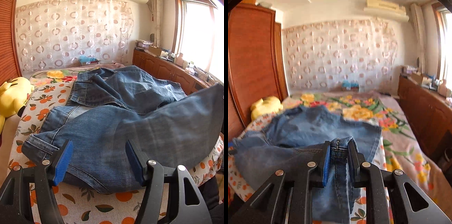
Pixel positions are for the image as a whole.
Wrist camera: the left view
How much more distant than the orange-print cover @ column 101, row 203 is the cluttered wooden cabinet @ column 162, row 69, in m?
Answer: Approximately 1.399 meters.
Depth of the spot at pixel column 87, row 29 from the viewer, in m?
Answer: Approximately 1.451 meters.
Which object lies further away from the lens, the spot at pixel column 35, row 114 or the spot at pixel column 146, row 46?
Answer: The spot at pixel column 146, row 46.
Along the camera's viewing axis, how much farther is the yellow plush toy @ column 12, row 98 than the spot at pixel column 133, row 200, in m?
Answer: Approximately 0.263 meters.
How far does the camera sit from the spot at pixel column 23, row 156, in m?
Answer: Approximately 0.137 meters.
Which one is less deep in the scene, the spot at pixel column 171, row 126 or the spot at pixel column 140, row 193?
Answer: The spot at pixel column 140, row 193.
